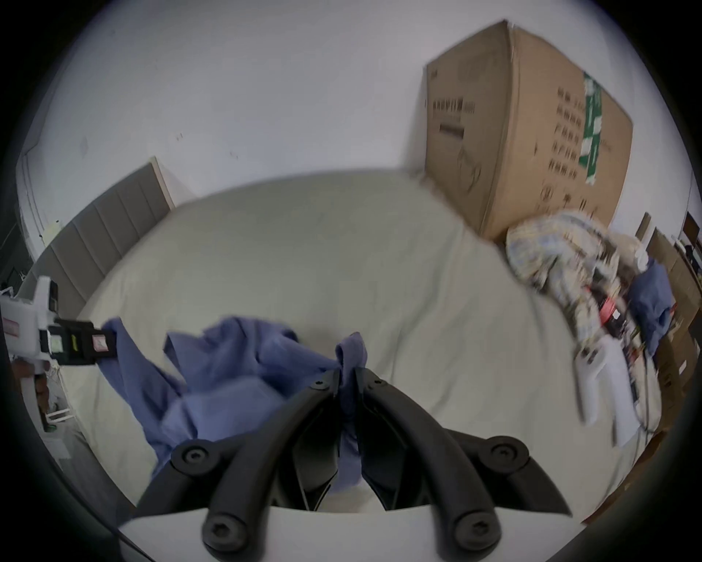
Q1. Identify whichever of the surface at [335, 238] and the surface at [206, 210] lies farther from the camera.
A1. surface at [206, 210]

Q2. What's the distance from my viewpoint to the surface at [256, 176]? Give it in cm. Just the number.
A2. 90.3

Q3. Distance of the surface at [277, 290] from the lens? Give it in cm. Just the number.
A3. 34.1

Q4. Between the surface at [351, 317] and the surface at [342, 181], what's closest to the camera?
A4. surface at [351, 317]

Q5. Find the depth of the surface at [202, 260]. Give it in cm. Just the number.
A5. 43.6

